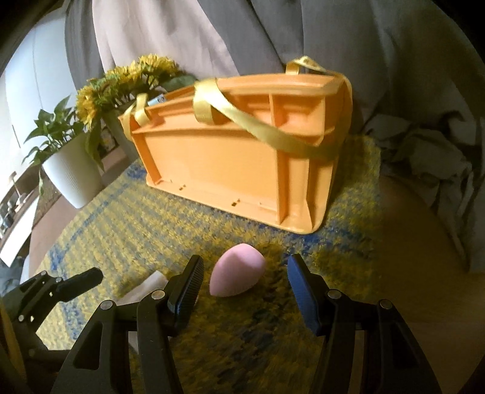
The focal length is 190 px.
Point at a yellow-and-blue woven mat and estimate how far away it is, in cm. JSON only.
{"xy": [151, 218], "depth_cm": 24.3}
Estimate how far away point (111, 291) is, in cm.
16.0
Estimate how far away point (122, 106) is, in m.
0.29
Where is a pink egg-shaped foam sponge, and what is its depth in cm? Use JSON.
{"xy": [237, 276], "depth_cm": 14.1}
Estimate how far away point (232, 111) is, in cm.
11.0
